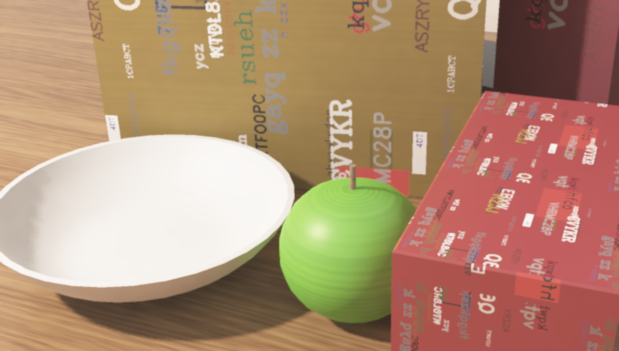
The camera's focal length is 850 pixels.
Is the bowl near (141, 216) located more distant from the camera compared to point (39, 162)?
A: No
B: Yes
A
Is point (304, 69) less than 55 centimeters from the camera?
A: Yes
B: No
A
Please report the distance between the lens and point (37, 0).
A: 80.2 centimeters
B: 156.6 centimeters
A
Which is the far one, point (43, 202) or point (7, 175)?
A: point (7, 175)
B: point (43, 202)
A
